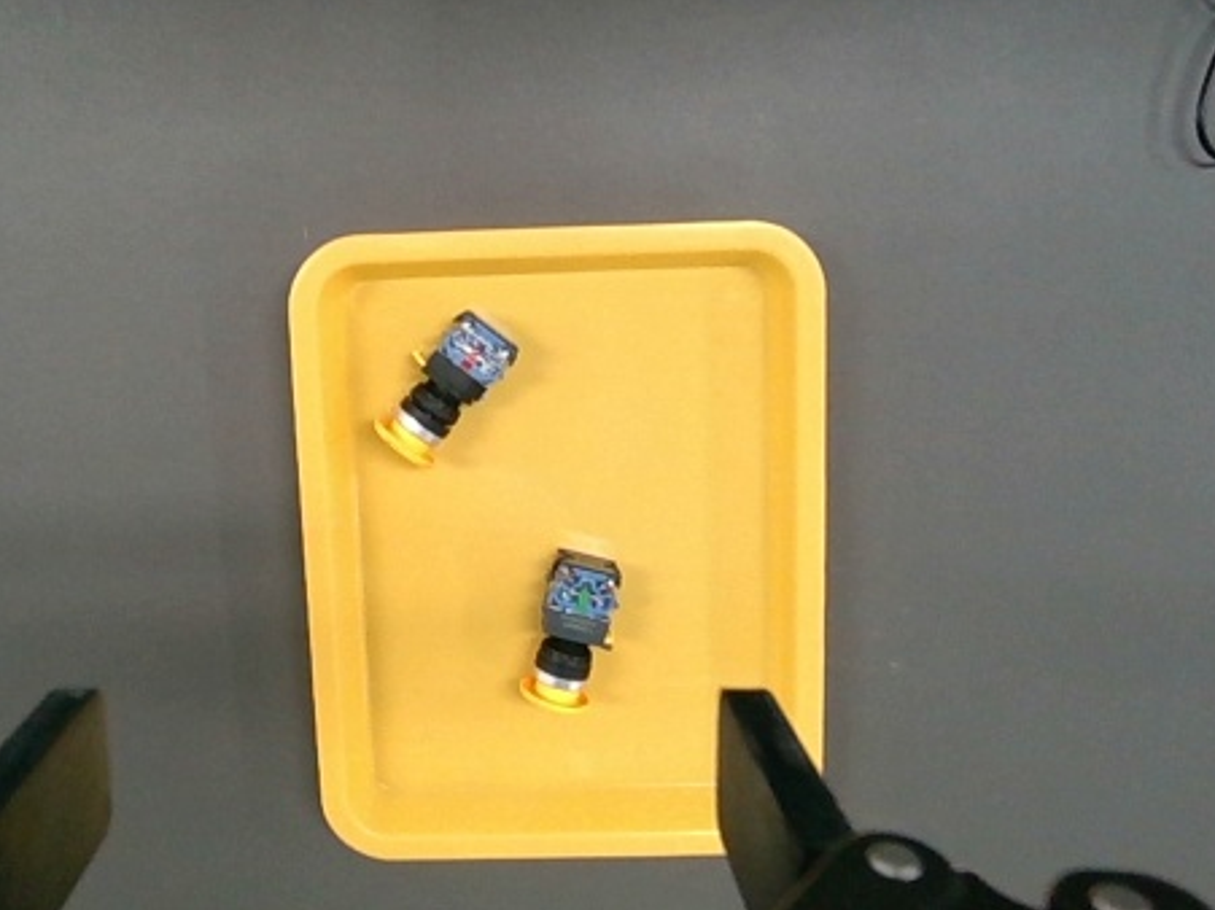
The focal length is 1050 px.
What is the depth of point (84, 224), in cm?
54.9
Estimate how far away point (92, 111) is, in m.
0.541
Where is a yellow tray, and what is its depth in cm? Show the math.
Pixel: (647, 437)
Opposite edges: (554, 230), (574, 854)
Apparent size = sqrt((574 - 554)^2 + (854 - 230)^2) = 624 px
True size ≈ 32.9 cm
Depth = focal length * true size / apparent size = 1050 * 32.9 / 624 = 55.4 cm
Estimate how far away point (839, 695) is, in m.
0.566
